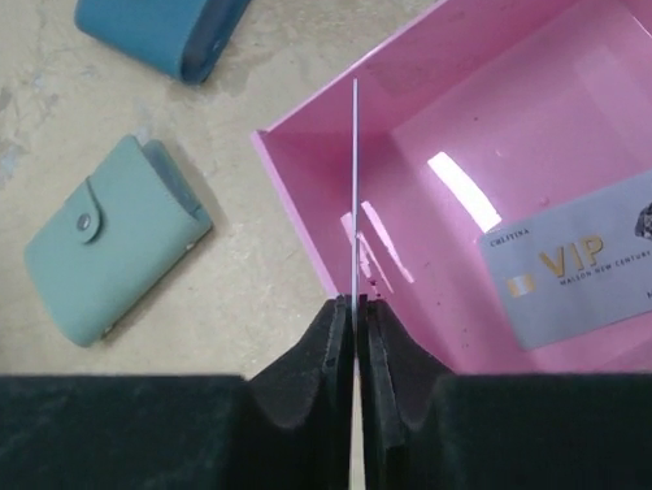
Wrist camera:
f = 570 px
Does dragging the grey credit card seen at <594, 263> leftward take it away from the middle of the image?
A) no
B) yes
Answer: A) no
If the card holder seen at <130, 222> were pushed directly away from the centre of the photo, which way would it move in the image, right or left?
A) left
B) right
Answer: A) left
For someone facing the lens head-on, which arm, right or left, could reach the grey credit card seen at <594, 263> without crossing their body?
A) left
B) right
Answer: A) left
